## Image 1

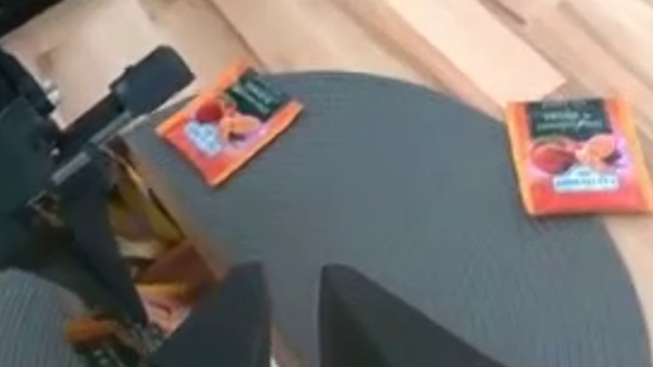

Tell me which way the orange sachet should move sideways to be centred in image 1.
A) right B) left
B) left

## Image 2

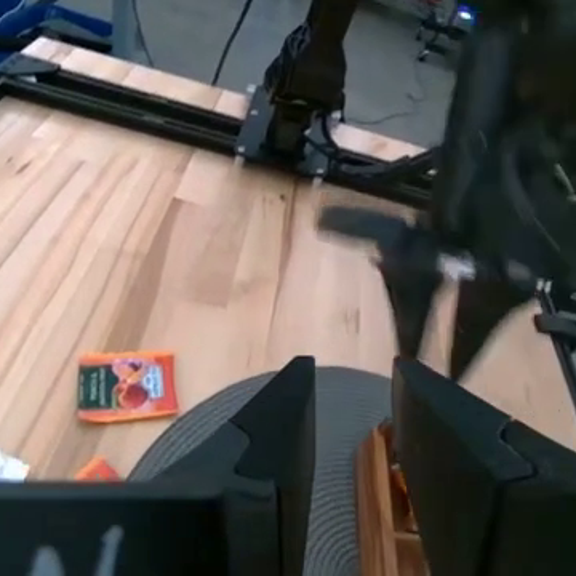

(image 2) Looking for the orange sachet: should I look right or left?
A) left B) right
A) left

